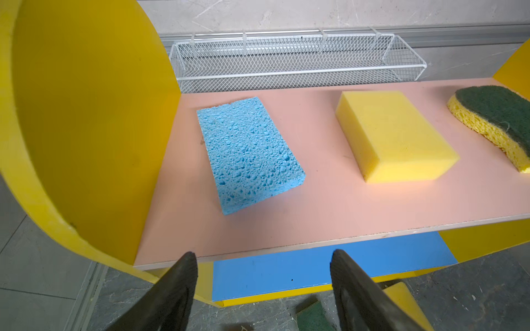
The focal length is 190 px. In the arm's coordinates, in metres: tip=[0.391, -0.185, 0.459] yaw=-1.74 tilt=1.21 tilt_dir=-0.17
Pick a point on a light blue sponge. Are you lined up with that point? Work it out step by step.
Light blue sponge: pixel (246, 152)
Where the gripper would land if lowered vertically: (262, 322)
Gap right in the image: about -0.016 m
Gap up in the image: about 0.095 m
Image right, in the arm's axes = (cos(yaw), sin(yaw)) = (cos(-1.74), sin(-1.74)) = (-0.168, -0.986)
Image up, in the arm's axes = (-sin(yaw), cos(yaw)) = (0.986, -0.168)
Move = gap right * image right + gap up * image up = -0.016 * (-0.168, -0.986) + 0.095 * (0.986, -0.168) = (0.096, 0.000) m
New position = tip + move = (0.391, -0.185) + (0.096, 0.000) = (0.487, -0.185) m
Length of the move = sqrt(0.096^2 + 0.000^2) = 0.096 m
Lined up (within 0.02 m)? 0.096 >= 0.02, so no
